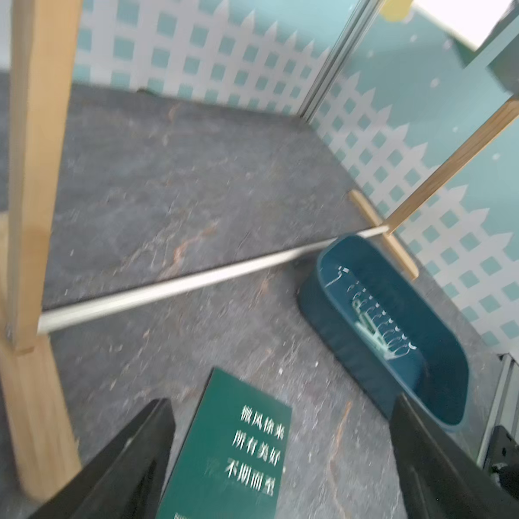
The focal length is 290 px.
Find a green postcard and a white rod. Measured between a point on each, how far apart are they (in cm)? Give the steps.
Green postcard: at (225, 482), depth ≈ 23.7 cm
White rod: at (60, 318), depth ≈ 23.6 cm
Offset across the image ≈ 18.4 cm
Depth offset = 23.7 - 23.6 = 0.1 cm
Straight-line distance = √(offset across the image² + depth offset²) = √(18.4² + 0.1²) = 18.4 cm
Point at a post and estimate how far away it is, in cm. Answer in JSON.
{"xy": [513, 107], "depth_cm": 42.7}
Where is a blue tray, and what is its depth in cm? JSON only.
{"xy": [386, 336], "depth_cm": 43.6}
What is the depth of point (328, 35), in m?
0.679
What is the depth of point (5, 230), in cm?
25.1
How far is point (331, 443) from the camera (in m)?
0.304
